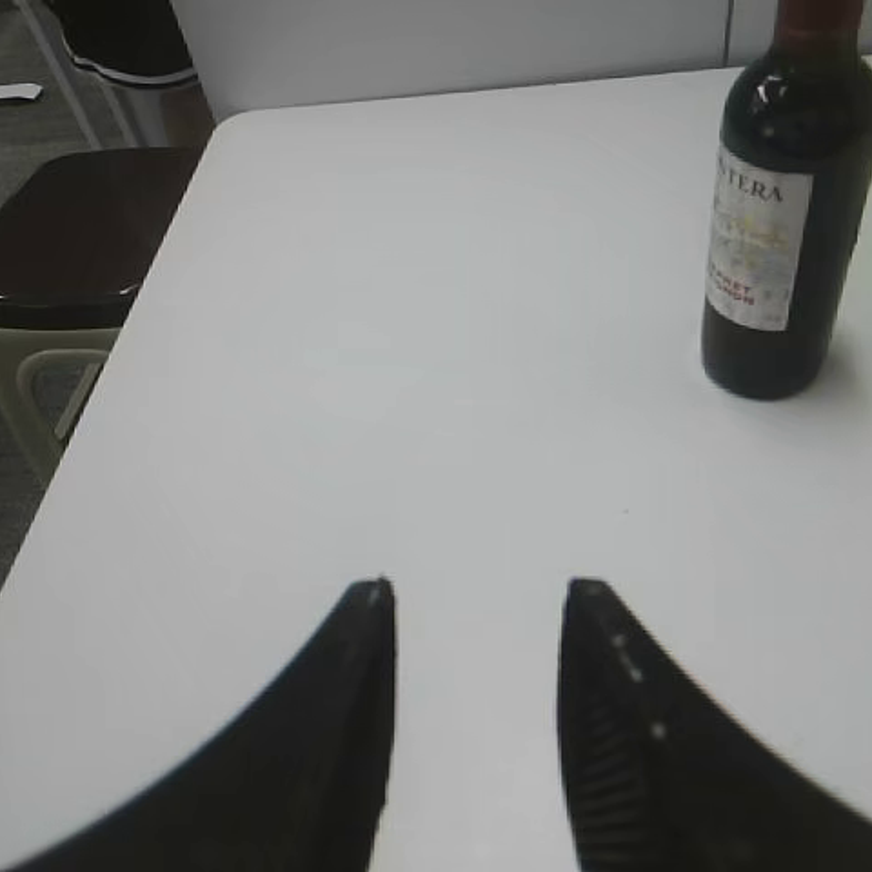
[INFO] forward gap from the fingertips along the approach axis to the wine bottle seen at (803, 108): 27 centimeters.
[INFO] side shift to align with the wine bottle seen at (803, 108): 13 centimeters right.
[INFO] gripper line to the wine bottle seen at (803, 108), vertical (wrist cam): 6 centimeters up.
